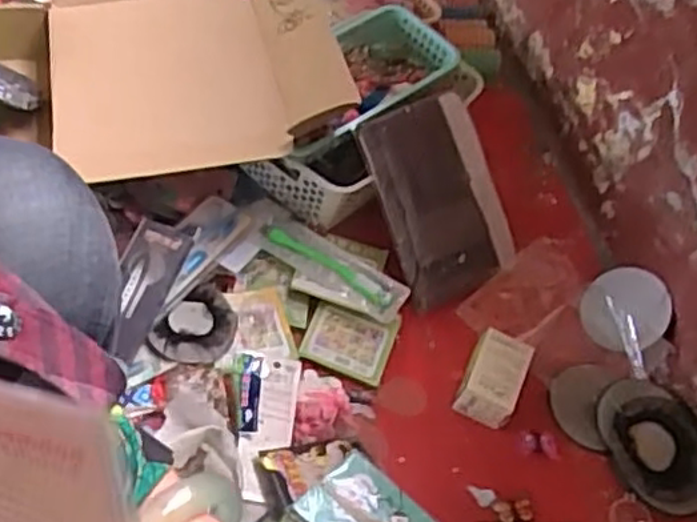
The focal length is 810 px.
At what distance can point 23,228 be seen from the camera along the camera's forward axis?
13.99 inches

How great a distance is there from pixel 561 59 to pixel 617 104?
0.12 m

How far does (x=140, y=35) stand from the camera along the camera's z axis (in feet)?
3.43

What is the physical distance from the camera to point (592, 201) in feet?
3.55

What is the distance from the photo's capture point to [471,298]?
0.95m

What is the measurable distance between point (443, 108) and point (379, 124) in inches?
3.71

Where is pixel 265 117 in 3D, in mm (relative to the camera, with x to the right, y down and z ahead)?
(-108, -179, 1003)

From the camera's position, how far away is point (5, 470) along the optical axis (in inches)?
8.99

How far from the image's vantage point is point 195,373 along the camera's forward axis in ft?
2.65

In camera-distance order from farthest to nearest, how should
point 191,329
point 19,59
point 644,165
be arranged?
point 19,59 → point 644,165 → point 191,329

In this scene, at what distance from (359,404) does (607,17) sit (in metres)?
0.52

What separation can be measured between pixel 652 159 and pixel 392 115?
0.27 m

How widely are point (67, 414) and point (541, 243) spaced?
33.27 inches

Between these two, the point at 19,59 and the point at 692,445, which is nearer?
the point at 692,445

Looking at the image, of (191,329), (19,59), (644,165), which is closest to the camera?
(191,329)

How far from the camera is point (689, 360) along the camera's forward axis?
3.001 feet

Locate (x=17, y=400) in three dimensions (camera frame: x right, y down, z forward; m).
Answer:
(-0.092, 0.039, 0.212)

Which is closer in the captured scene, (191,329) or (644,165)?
(191,329)

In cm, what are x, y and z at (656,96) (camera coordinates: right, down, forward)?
(31.2, -17.3, 91.7)

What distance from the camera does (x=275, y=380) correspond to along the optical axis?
82.9 centimetres

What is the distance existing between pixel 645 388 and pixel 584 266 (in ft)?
0.53

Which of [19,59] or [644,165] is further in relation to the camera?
[19,59]

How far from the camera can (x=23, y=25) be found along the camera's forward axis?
1044 millimetres
